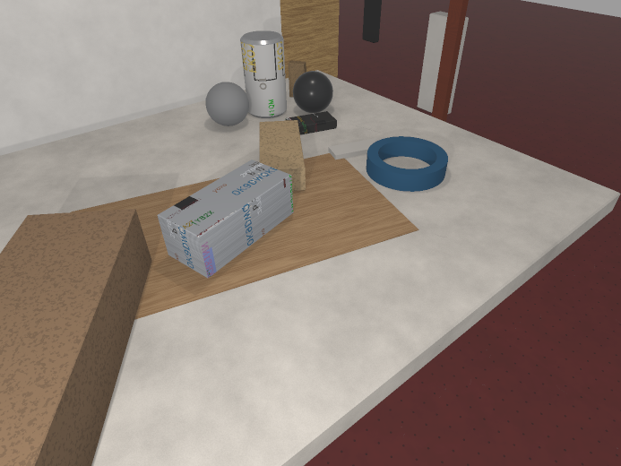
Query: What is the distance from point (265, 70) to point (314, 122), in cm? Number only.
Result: 10.9
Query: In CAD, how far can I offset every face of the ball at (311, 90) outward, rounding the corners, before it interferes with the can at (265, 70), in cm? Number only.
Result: 1.2
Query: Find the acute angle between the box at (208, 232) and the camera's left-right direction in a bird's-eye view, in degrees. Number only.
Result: 53
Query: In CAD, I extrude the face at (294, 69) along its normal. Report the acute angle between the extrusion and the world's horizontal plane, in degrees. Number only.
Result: 0
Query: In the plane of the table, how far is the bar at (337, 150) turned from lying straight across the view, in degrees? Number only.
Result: 20
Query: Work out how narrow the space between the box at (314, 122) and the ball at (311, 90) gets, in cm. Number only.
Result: 1.0
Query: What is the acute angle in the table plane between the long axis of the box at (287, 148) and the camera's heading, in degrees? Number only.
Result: 4
